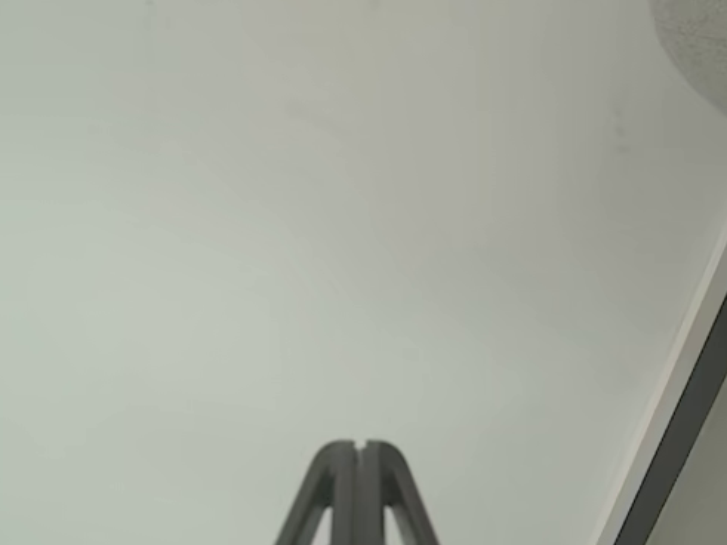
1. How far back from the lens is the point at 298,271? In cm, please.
The camera is 67.7 cm from the point at 298,271.
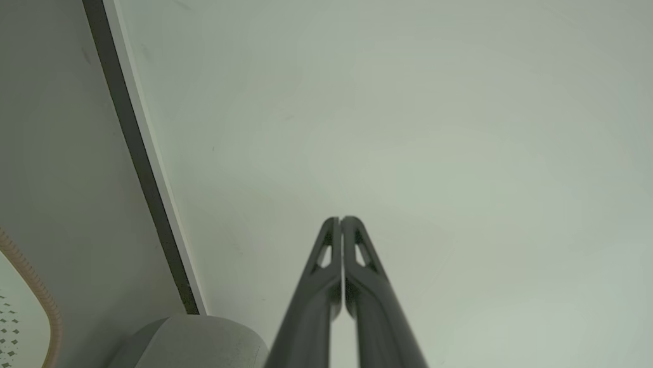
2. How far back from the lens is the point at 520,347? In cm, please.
The camera is 94.6 cm from the point at 520,347.
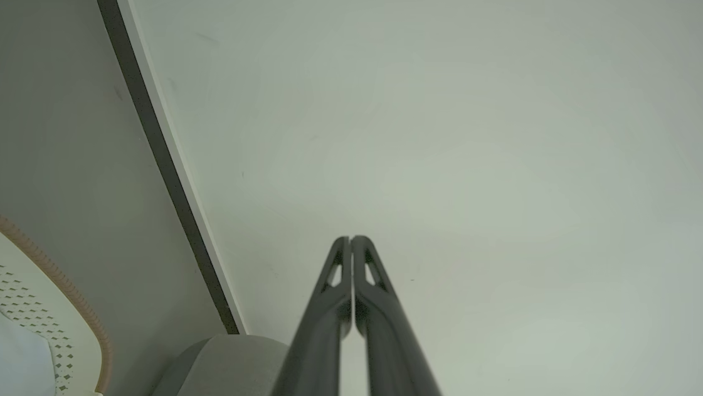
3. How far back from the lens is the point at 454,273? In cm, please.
The camera is 81.2 cm from the point at 454,273.
